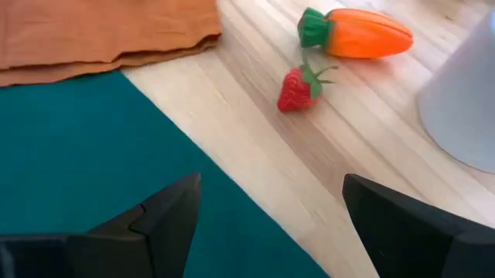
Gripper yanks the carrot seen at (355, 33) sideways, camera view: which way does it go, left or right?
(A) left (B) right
(A) left
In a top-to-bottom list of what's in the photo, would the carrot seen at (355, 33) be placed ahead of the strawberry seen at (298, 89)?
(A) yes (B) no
(A) yes
